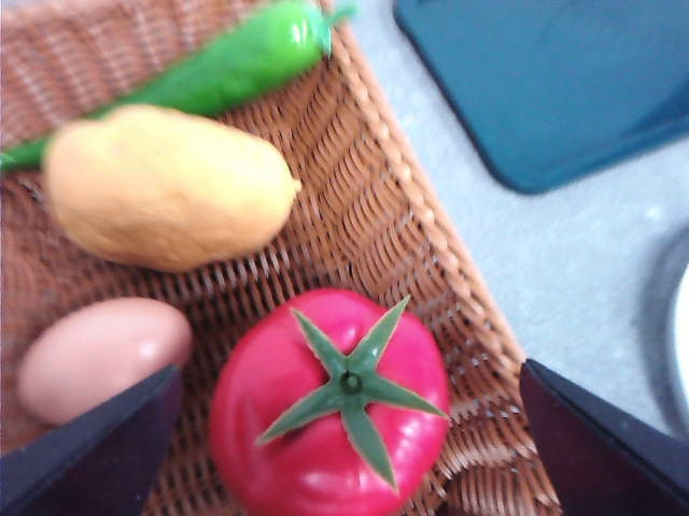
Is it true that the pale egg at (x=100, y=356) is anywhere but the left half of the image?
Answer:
No.
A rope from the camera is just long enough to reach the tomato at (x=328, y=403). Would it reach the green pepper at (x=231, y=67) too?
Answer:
No.
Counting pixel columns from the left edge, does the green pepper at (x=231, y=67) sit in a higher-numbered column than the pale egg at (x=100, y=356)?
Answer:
Yes.
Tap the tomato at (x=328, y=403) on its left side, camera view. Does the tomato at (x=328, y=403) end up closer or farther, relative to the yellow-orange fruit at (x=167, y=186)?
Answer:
Farther.
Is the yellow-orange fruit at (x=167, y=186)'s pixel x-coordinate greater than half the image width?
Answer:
No.
